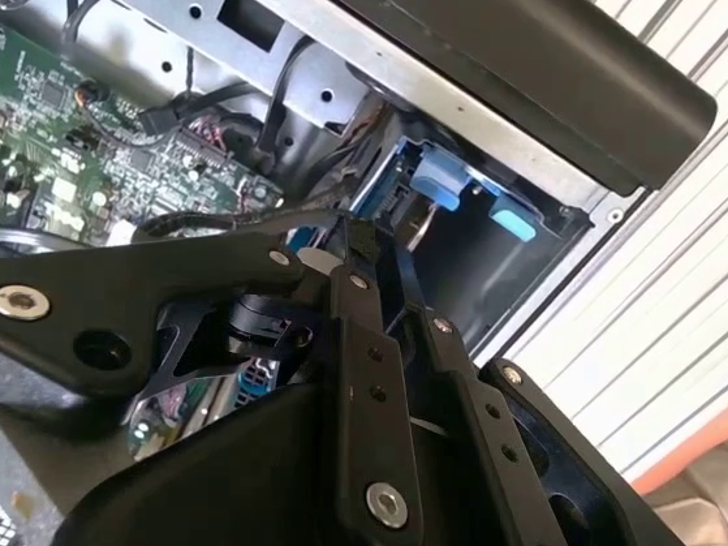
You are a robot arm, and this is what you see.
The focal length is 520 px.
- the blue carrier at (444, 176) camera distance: 17 centimetres
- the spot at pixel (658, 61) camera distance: 15 centimetres
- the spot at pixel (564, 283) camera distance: 18 centimetres
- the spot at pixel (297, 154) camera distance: 32 centimetres
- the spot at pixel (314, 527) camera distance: 6 centimetres
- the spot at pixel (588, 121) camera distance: 15 centimetres
